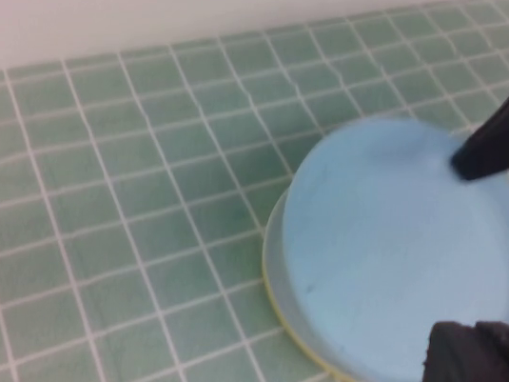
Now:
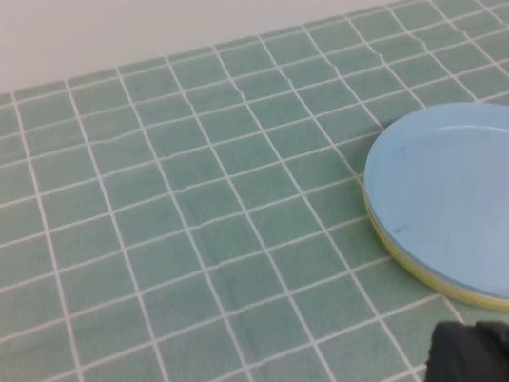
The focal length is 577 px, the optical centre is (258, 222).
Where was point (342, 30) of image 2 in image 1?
[260, 51]
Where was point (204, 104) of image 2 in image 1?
[103, 126]
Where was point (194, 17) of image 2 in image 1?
[96, 26]
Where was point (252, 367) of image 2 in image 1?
out of view
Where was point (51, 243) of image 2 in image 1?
out of view
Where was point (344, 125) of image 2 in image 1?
[253, 166]
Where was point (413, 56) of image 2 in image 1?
[329, 90]
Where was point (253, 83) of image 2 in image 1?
[159, 106]
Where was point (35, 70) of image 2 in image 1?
out of view
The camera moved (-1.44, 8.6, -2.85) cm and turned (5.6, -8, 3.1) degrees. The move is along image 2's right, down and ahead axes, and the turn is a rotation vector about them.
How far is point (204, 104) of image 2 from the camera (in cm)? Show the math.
Same point in image 1: (103, 126)
Lens distortion: small
Without the rotation = (103, 126) rotated by (-5.6, 8, -3.1) degrees = (185, 191)
Parallax in y = 191 - 104 = 87 px
Pixels from centre = 191 - 222 = -31 px
Depth = (focal length * move down - pixels from centre * move ahead) / parallax = (577 * 8.6 - (-31) * (-2.85)) / 87 = (4962.2 - 88.35) / 87 = 4873.85 / 87 = 56.0 cm
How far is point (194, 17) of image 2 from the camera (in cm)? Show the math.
Same point in image 1: (96, 26)
Lens distortion: small
Without the rotation = (96, 26) rotated by (-5.6, 8, -3.1) degrees = (175, 98)
Parallax in y = 98 - 17 = 81 px
Pixels from centre = 98 - 222 = -124 px
Depth = (focal length * move down - pixels from centre * move ahead) / parallax = (577 * 8.6 - (-124) * (-2.85)) / 81 = (4962.2 - 353.4) / 81 = 4608.8 / 81 = 56.9 cm
